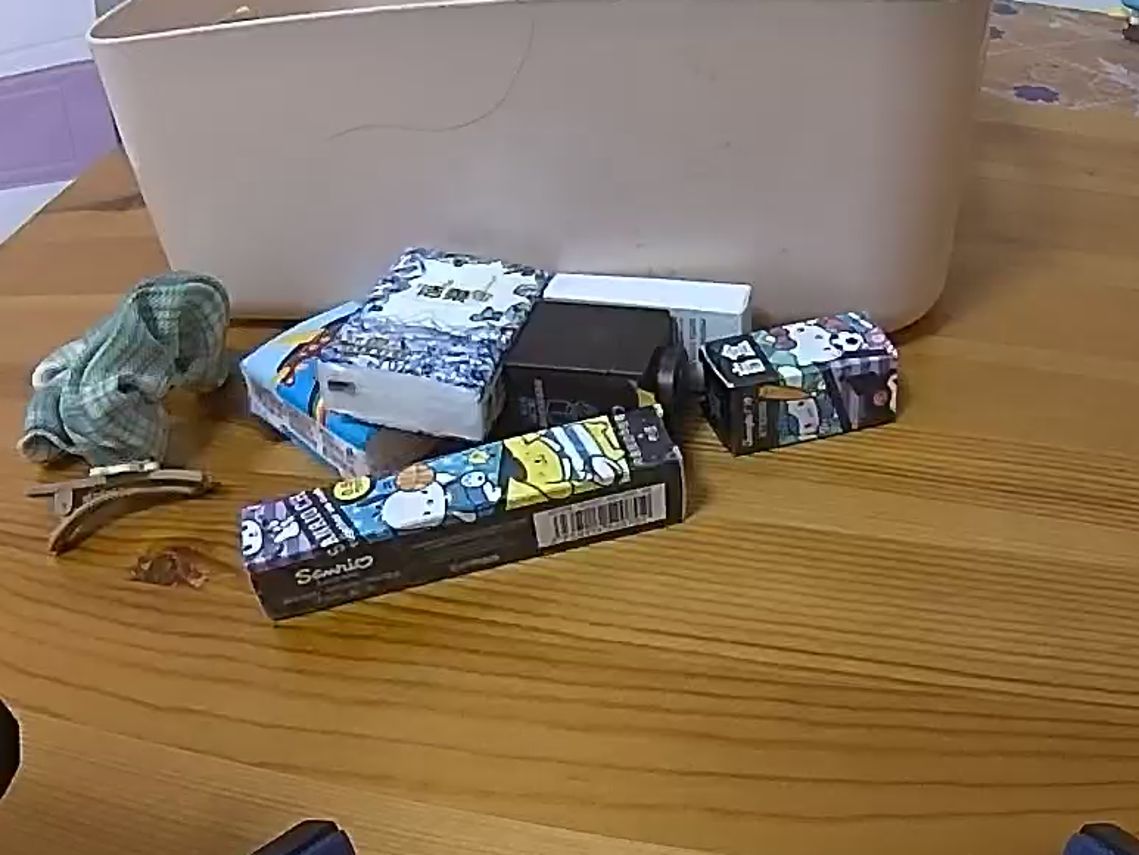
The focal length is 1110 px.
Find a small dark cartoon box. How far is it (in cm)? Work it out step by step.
Position in the image: (799, 382)
Endpoints: (702, 404), (900, 361)
Apparent span = √((900 - 702)² + (404 - 361)²) = 203 px
True span ≈ 5.7 cm
Distance = focal length × true span / apparent span = 1110 × 5.7 / 203 = 31.2 cm
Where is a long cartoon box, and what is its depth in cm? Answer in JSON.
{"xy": [467, 504], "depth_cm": 26.2}
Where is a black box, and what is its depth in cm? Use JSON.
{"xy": [593, 364], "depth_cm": 28.8}
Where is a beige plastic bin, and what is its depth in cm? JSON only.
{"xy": [570, 92], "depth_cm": 28.5}
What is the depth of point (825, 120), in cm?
28.9
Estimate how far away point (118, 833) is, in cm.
22.2
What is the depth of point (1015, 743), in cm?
23.9
